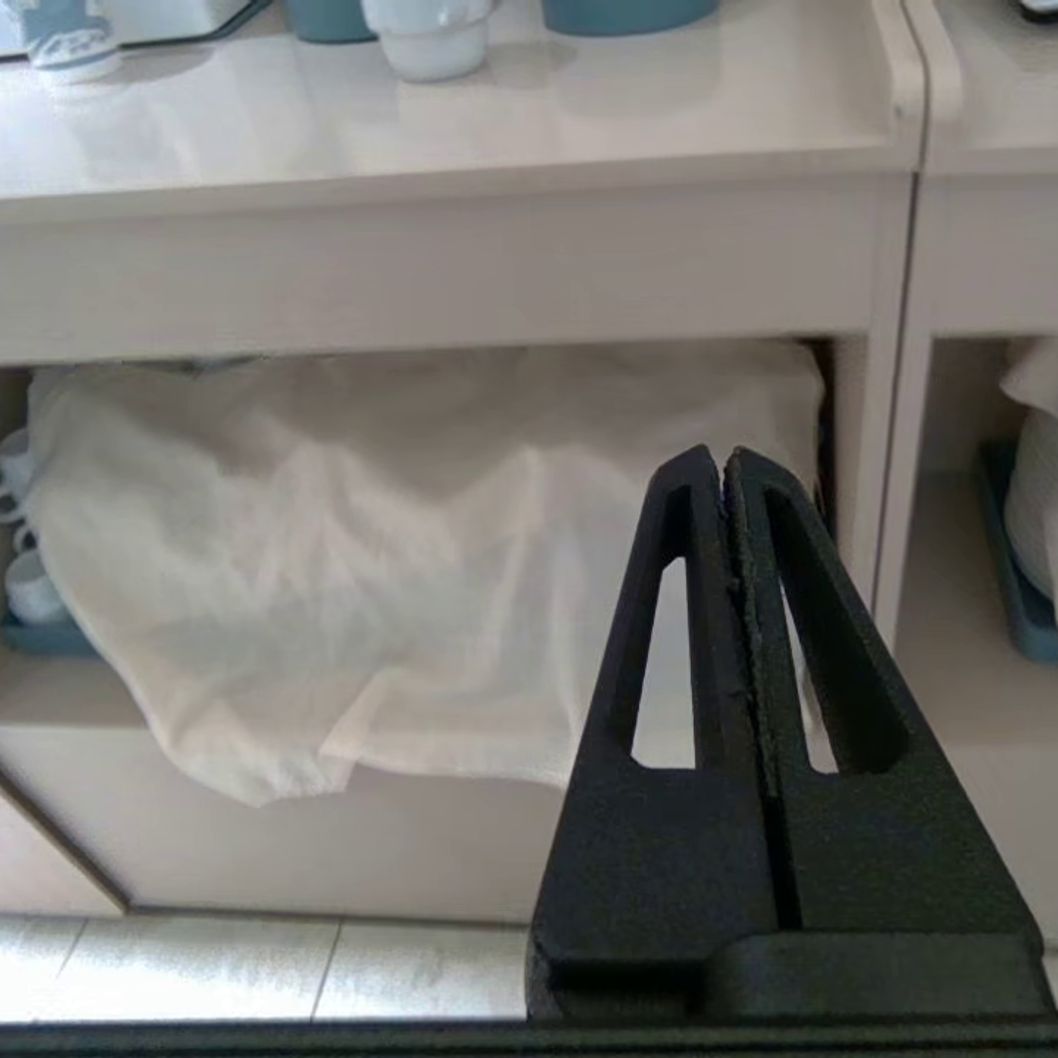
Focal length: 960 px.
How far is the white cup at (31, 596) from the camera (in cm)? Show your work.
Real size ≈ 6.9 cm
Opposite edges: (13, 559), (45, 623)
Apparent size = sqrt((45 - 13)^2 + (623 - 559)^2) = 72 px
Distance from the camera = focal length * real size / apparent size = 960 * 6.9 / 72 = 92.0 cm
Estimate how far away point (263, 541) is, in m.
0.81
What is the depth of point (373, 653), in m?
0.85
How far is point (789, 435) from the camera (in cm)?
77.1
